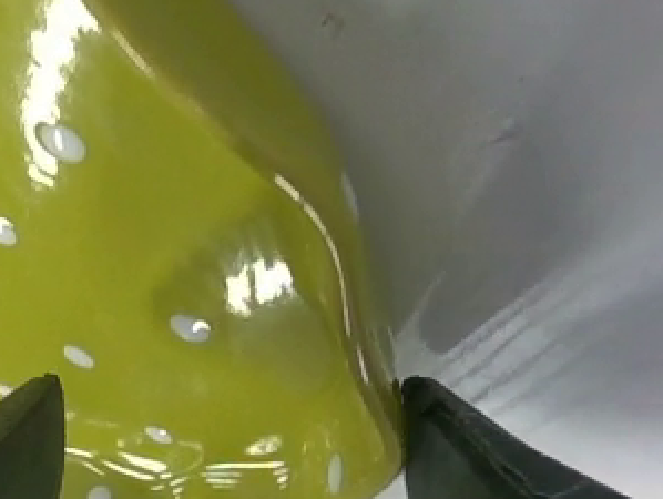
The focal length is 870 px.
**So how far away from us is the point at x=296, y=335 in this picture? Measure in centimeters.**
14.1

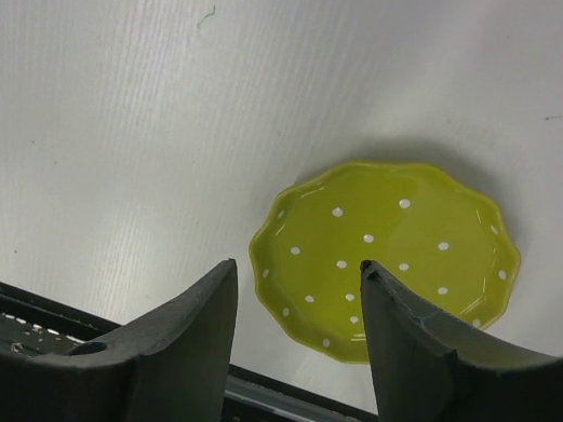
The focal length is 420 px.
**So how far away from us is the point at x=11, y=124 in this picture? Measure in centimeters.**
32.2

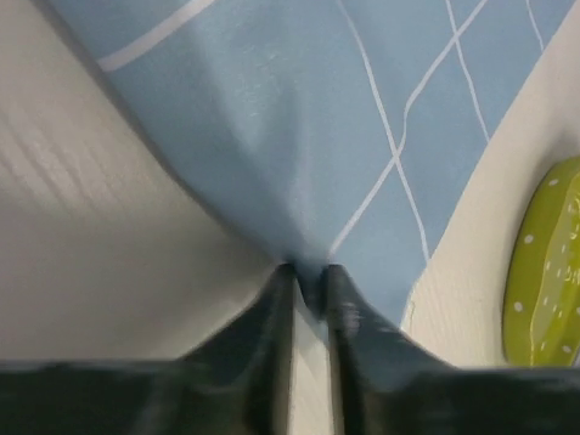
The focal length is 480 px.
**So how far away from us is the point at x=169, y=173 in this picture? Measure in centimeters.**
11.5

